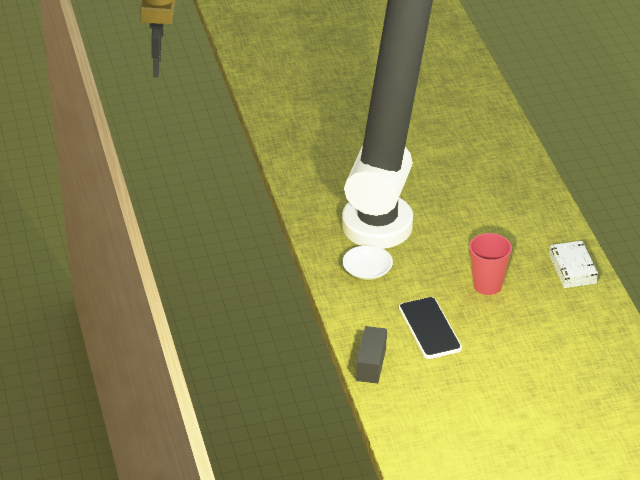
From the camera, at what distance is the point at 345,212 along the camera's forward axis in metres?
3.69

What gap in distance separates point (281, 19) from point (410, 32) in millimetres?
919

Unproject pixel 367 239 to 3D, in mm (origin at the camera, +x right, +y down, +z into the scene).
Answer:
(88, -1, 3643)

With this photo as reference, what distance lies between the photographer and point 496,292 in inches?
140.26

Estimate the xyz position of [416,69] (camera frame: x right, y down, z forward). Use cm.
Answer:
(16.8, -29.8, 342.8)

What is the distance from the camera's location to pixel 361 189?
3.59m

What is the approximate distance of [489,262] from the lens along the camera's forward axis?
11.473ft

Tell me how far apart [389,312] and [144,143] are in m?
2.00

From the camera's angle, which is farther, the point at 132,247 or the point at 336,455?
the point at 336,455

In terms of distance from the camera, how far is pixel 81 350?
4.77 metres

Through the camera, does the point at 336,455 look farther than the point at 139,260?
Yes

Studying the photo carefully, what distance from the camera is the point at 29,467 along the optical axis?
447.5 centimetres

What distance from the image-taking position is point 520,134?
3926 mm

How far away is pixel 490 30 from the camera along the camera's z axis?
5.81m

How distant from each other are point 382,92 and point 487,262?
1.169 feet

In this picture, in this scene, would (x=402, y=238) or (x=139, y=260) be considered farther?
(x=402, y=238)

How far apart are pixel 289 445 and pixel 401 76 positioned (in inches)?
53.40
